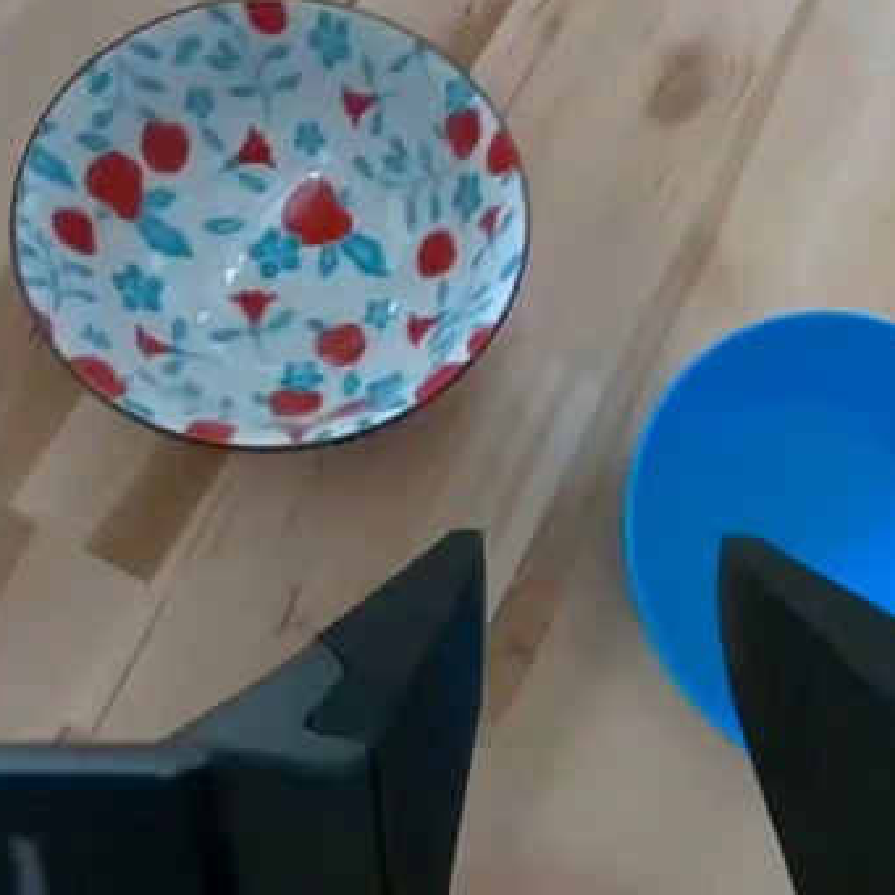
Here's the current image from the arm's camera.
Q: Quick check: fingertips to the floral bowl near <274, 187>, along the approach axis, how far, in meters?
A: Something like 0.163 m.
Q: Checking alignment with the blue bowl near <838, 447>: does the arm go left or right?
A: Right, judging by the image.
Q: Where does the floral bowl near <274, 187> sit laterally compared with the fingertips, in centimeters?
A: Maybe 8.9 cm left.
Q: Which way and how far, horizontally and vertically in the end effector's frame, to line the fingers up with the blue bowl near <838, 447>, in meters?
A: Go 0.085 m right and 0.042 m down.
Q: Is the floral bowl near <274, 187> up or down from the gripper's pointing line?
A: Go up.
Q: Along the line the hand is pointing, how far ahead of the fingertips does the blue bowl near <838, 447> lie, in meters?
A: Roughly 0.155 m.
